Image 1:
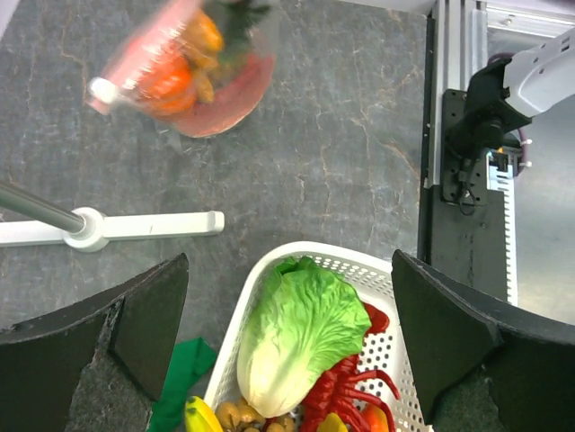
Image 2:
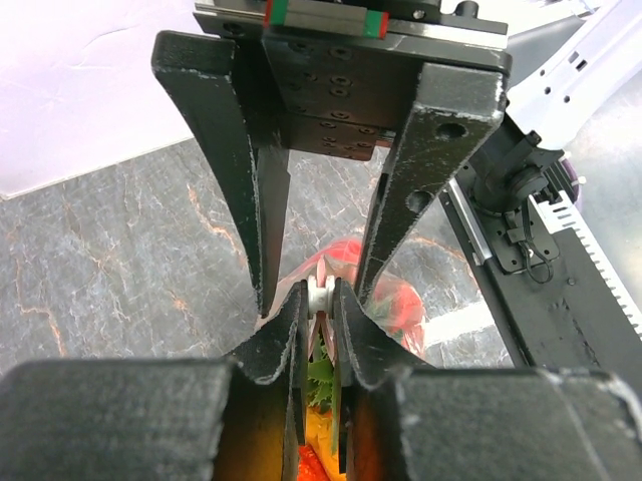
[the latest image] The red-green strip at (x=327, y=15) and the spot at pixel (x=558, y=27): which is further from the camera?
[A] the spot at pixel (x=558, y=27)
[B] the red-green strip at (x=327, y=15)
[A] the spot at pixel (x=558, y=27)
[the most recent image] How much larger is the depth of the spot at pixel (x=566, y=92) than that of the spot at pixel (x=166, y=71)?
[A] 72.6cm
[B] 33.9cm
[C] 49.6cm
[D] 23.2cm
[D] 23.2cm
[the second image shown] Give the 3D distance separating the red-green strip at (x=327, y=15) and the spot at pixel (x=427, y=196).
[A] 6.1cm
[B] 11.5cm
[A] 6.1cm
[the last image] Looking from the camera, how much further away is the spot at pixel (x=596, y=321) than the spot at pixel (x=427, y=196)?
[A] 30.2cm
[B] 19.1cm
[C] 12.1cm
[A] 30.2cm
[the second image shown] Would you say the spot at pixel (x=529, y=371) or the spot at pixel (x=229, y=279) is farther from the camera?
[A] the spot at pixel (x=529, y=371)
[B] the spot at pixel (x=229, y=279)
[B] the spot at pixel (x=229, y=279)
